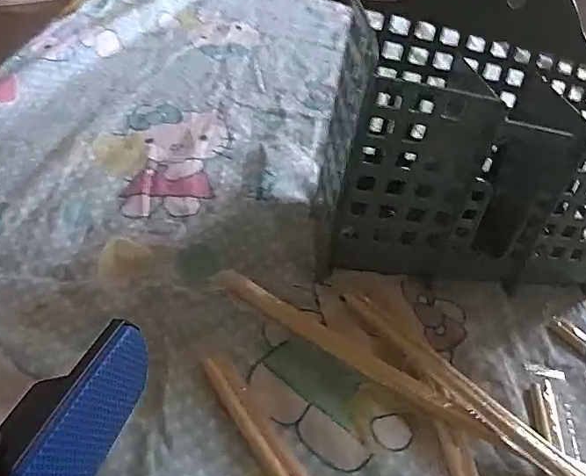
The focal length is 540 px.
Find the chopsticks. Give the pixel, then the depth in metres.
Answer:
(447,411), 0.204 metres

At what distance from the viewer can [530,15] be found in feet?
0.83

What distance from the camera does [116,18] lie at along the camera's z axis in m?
0.44

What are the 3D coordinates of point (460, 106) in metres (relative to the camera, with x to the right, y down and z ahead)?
(0.069, -0.054, 0.212)

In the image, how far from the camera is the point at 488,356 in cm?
24.0

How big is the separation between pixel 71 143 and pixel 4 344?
149mm

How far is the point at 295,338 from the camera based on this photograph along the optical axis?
0.23 m

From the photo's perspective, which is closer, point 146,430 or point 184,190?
point 146,430

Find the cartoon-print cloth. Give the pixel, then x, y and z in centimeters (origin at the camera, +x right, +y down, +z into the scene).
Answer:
(25, 166), at (-15.3, -3.7, 28.1)

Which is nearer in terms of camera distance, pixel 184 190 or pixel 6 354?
pixel 6 354

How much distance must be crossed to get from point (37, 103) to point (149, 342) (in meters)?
0.21

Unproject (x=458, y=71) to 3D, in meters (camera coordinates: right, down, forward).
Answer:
(0.083, -0.084, 0.258)

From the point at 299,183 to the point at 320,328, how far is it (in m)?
0.11

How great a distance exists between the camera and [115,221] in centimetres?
26.4

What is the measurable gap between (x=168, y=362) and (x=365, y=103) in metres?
0.13

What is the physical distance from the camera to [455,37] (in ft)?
0.86

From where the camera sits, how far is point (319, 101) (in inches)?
16.12

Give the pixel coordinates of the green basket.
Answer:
[492,156]

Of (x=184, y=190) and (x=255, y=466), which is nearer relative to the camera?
(x=255, y=466)

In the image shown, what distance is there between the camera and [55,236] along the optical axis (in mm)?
247
